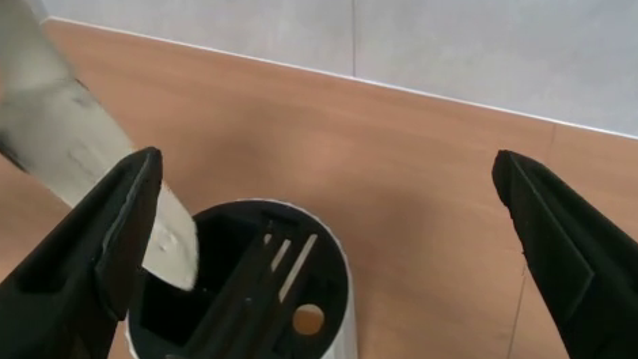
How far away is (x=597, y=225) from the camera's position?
3.55 inches

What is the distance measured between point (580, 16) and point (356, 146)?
1.009 feet

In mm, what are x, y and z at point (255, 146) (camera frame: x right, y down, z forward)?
(-93, -49, 643)

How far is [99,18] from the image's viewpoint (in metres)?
0.90

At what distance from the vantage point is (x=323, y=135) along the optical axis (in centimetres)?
64.9

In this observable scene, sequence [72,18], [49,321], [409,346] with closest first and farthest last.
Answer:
[49,321], [409,346], [72,18]

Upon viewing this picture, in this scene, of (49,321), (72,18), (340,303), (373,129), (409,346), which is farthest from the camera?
(72,18)

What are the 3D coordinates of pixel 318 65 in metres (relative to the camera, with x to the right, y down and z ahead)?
(-0.002, -0.191, 0.738)

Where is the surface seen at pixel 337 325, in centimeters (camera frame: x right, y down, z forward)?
(1.0, 8.5, 25.9)

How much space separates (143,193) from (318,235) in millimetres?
208

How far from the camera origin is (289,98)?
713 mm

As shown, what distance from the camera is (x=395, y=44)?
0.65m

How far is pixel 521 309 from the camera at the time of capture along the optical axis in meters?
0.45

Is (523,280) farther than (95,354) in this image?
Yes

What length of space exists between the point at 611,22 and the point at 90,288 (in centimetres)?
60.9

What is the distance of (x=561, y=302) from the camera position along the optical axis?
0.298 feet

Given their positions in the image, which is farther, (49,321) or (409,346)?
(409,346)

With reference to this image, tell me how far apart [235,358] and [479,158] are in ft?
1.46

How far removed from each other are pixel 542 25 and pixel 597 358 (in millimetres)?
560

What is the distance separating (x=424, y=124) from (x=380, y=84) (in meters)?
0.11

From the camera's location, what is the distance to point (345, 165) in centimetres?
60.4

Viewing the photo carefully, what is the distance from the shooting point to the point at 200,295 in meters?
0.28
